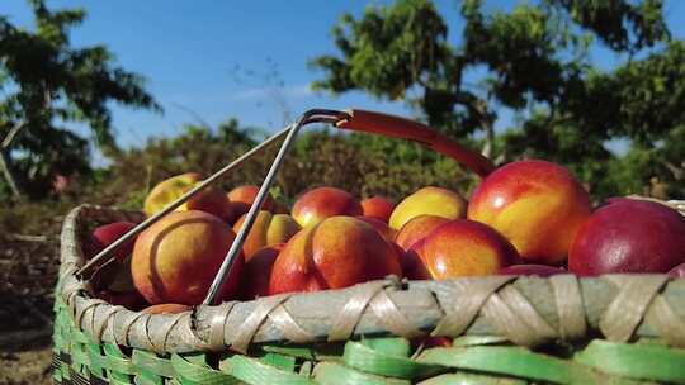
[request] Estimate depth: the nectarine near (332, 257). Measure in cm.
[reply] 51.8 cm
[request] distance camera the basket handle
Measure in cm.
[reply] 68.2 cm
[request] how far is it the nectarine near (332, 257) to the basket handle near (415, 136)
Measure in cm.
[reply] 18.9 cm
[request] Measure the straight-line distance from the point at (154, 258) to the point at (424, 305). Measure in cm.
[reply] 25.4 cm
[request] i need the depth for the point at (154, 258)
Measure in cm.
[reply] 59.9 cm
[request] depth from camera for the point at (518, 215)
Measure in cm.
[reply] 60.9 cm
